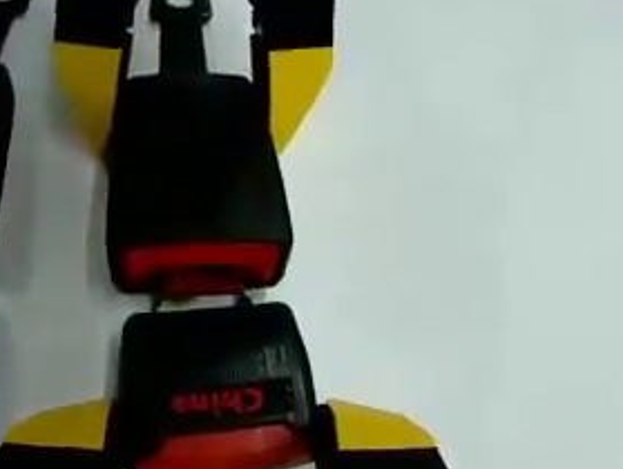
Is the point at column 429, row 360 set back farther from the camera than the point at column 27, row 383? Yes or no? yes
Work out whether the point at column 135, row 56 or the point at column 68, row 264 is the more distant one. the point at column 135, row 56
Judging from the image, how far is the point at column 68, row 264 from the point at column 135, row 56? (in inches) A rough figure will do. Spell it out. four inches
20 inches: is the point at column 545, row 280 farther than that from the camera? Yes or no? no
Please report the distance between the lens and the point at column 561, row 271. (in inches) A rough figure will do. Spell it out. eight inches
Find the distance between the point at column 331, row 188 and the camera. (in inches) A rough figure will do. Spell it out. seven inches
